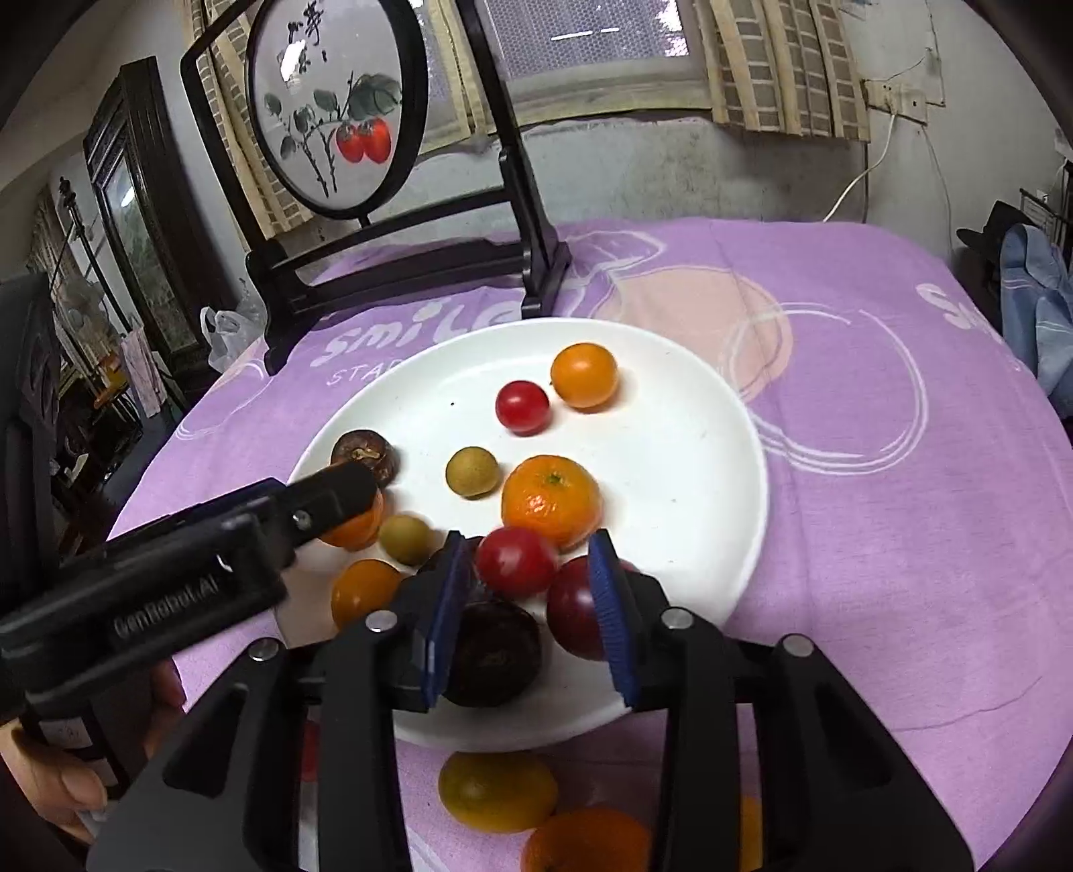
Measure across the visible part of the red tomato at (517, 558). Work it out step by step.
Real size ≈ 2.6 cm
Edges: (502, 595), (529, 529)
Size in the image = sqrt((529 - 502)^2 + (595 - 529)^2) = 71 px
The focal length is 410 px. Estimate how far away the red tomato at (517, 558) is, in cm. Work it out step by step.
Distance from the camera = focal length * real size / size in the image = 410 * 2.6 / 71 = 15.0 cm
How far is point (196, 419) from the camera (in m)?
0.381
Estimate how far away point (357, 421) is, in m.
0.261
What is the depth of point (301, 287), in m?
0.462
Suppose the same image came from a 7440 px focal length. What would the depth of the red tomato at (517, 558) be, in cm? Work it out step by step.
Distance from the camera = focal length * real size / size in the image = 7440 * 2.6 / 71 = 272.5 cm
